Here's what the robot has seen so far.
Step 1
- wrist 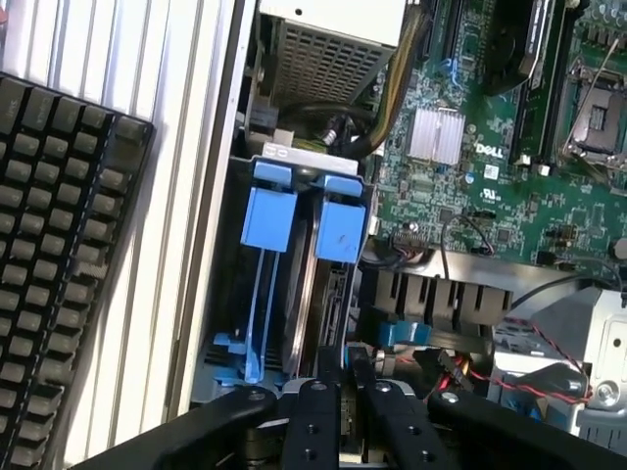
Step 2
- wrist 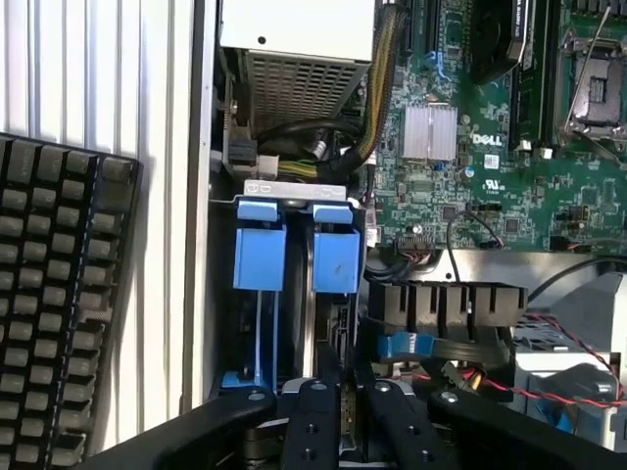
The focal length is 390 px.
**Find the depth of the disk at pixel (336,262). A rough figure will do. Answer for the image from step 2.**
approximately 171 mm

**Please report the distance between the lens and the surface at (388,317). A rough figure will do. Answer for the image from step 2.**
approximately 242 mm

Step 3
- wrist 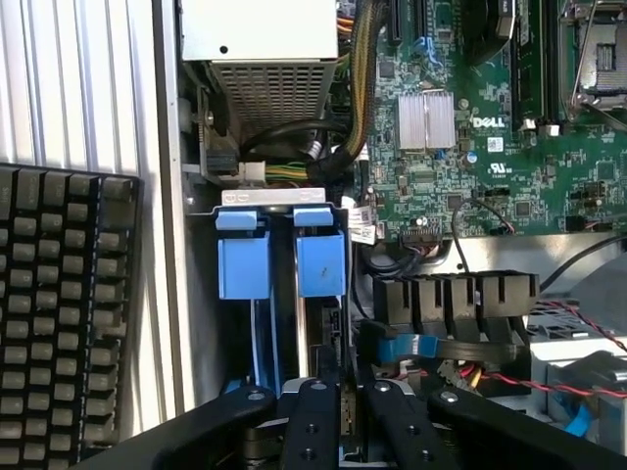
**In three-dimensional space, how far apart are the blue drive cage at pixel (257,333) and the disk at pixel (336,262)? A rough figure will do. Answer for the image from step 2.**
approximately 57 mm

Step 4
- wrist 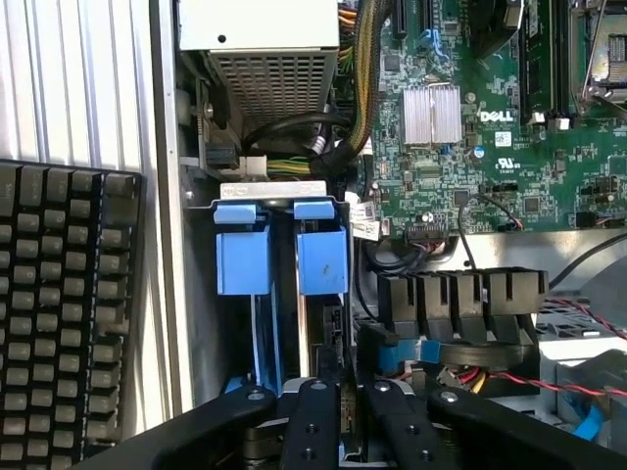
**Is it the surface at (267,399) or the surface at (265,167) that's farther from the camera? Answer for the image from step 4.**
the surface at (265,167)

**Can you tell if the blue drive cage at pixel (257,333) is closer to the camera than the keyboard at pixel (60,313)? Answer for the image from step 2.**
yes

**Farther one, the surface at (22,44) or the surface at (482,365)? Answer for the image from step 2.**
the surface at (22,44)

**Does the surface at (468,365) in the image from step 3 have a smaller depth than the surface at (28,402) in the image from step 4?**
yes

